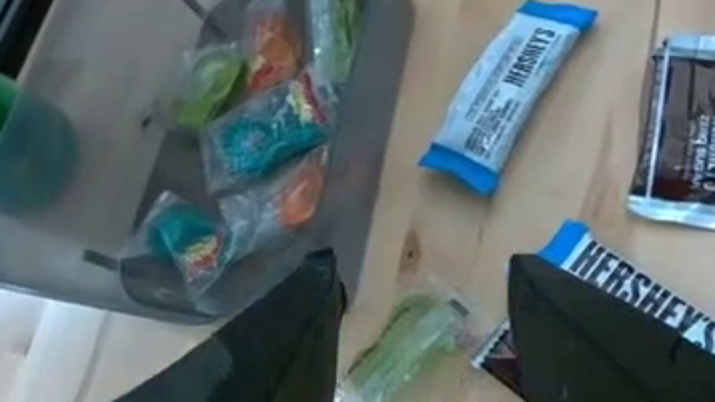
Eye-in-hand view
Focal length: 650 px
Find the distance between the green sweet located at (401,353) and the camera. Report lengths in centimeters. 23.9cm.
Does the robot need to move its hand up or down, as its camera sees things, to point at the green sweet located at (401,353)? Down.
